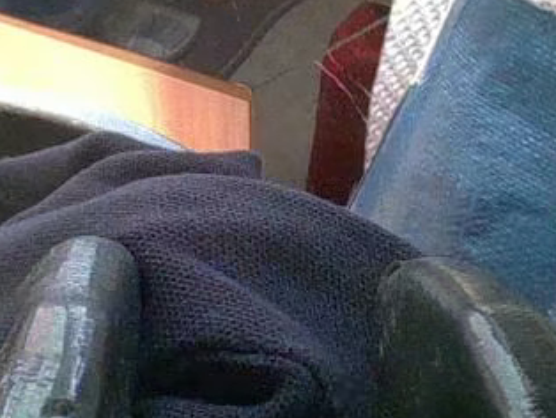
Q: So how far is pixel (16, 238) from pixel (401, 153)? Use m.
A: 0.295 meters.
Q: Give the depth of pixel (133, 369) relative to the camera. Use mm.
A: 88 millimeters.
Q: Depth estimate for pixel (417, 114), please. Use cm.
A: 36.5 centimeters.
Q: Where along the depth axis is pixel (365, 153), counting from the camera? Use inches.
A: 17.9 inches.
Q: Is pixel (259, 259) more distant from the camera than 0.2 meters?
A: No.
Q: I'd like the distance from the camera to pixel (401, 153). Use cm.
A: 39.0 centimeters.
